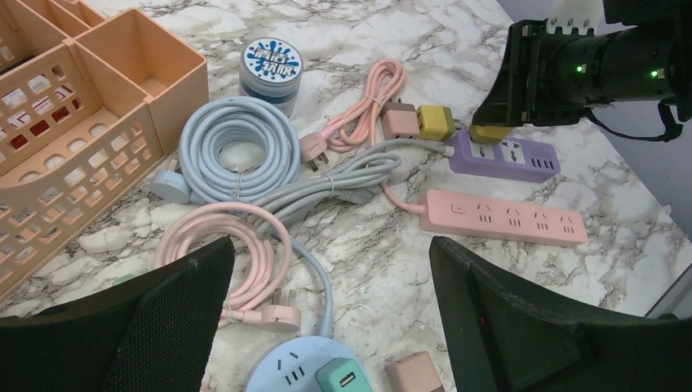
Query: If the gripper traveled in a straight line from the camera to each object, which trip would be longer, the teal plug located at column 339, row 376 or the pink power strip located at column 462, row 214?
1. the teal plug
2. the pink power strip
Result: 2
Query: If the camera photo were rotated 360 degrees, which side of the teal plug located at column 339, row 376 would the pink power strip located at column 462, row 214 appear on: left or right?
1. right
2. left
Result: 1
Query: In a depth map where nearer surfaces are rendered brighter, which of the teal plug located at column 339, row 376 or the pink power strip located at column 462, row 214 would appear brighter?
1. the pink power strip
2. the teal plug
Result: 2
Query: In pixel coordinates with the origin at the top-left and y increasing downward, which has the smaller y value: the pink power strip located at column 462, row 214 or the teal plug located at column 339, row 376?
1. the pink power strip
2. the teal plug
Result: 1
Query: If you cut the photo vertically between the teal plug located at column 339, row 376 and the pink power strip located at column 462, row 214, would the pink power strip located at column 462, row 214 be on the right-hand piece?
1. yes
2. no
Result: 1
